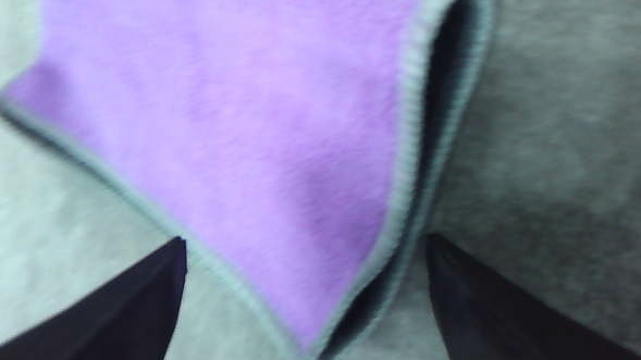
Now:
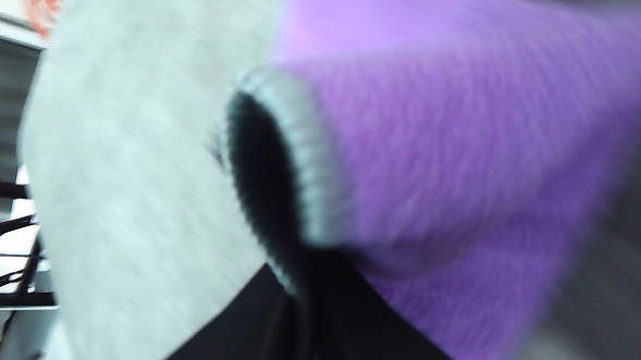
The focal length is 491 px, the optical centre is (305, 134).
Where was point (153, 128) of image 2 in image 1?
out of view
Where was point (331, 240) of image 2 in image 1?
moved
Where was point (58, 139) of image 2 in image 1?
out of view
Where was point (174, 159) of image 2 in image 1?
[1, 143]
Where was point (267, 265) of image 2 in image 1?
on the gripper
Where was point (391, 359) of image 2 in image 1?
on the gripper
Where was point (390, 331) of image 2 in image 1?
on the gripper
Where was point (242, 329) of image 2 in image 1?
on the gripper
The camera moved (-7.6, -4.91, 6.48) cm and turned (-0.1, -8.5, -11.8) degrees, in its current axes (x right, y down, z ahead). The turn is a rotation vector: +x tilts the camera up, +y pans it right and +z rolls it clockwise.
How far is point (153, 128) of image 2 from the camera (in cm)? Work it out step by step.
Match in image 1: out of view, so can't triangulate
Depth ≈ 35.4 cm
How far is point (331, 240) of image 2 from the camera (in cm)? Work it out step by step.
Match in image 1: it moved, so can't triangulate
Depth ≈ 9.7 cm
